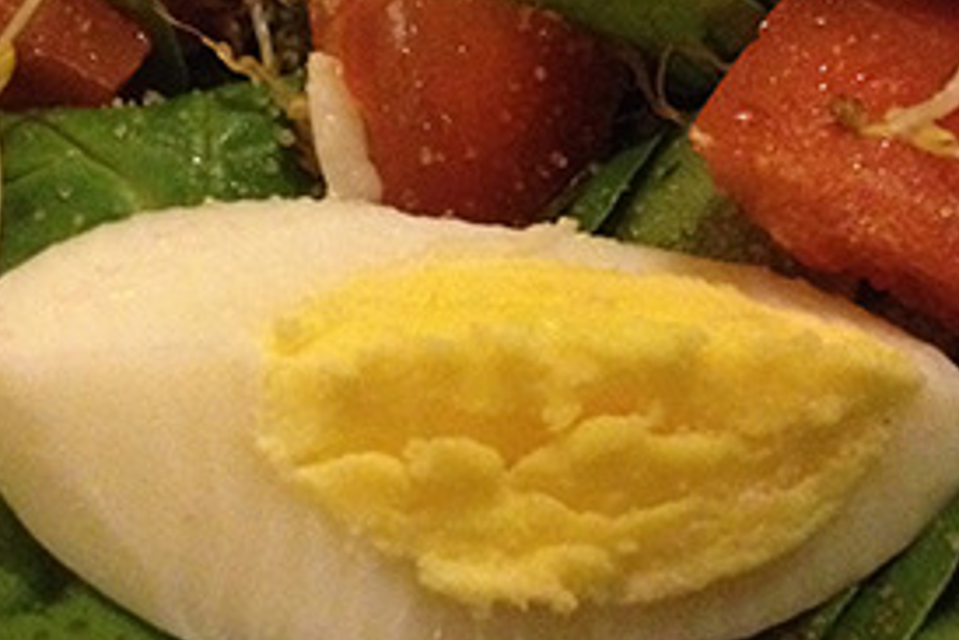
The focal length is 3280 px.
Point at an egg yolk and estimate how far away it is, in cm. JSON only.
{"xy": [575, 428], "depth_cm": 16.8}
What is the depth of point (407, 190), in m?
0.189
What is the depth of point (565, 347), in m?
0.167
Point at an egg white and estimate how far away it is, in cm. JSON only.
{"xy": [236, 536], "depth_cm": 16.8}
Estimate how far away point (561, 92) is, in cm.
19.4
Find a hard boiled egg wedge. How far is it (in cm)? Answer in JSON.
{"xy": [446, 442], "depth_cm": 16.6}
